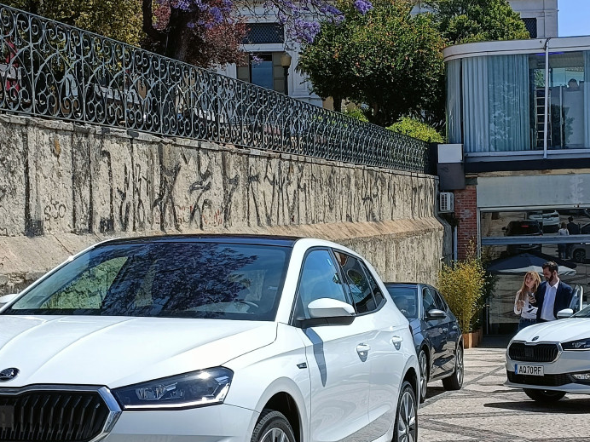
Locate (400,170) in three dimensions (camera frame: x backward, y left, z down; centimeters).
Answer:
(-2696, -240, -115)

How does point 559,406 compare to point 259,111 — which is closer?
point 559,406

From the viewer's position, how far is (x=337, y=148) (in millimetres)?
21367

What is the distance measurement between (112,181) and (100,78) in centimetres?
109

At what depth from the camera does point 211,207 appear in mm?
15140

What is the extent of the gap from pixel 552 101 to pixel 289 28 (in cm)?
823

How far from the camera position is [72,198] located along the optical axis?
38.4 feet

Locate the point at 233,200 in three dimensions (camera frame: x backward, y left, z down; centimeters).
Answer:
(-1599, 82, -27)

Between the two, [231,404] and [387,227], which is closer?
[231,404]

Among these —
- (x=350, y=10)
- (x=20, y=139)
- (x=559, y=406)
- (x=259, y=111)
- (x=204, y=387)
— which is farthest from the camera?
(x=350, y=10)

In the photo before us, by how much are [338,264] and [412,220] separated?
66.5 ft

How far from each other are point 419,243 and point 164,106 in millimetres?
13229

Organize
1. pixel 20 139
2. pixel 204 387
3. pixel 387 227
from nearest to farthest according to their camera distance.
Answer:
pixel 204 387 → pixel 20 139 → pixel 387 227

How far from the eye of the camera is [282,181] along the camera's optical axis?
1797 cm

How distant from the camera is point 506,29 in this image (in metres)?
50.1

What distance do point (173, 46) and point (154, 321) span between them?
794 inches

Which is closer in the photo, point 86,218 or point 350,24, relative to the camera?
point 86,218

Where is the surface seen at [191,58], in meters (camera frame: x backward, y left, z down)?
(-32.54, 2.81, -4.43)

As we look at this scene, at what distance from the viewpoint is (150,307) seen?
6.33 meters

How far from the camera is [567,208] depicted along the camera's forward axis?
1225 inches

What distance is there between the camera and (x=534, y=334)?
14283 mm

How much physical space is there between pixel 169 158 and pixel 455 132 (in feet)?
64.6

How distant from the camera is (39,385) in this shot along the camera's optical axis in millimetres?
5174
